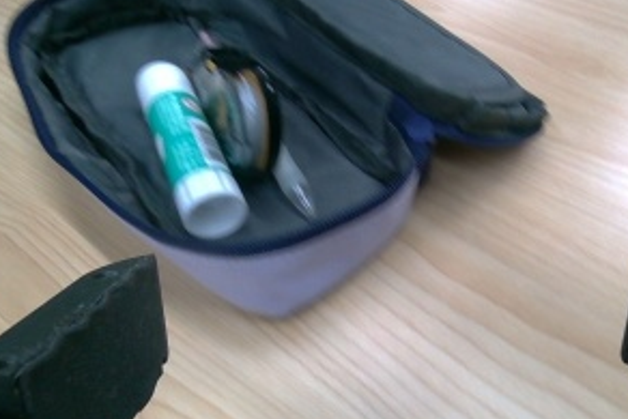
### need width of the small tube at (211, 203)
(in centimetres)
2.4 cm.

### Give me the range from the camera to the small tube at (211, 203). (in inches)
7.3 in.

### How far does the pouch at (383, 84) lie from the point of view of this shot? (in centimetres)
22.1 cm.

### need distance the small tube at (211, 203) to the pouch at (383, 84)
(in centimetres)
9.9 cm.

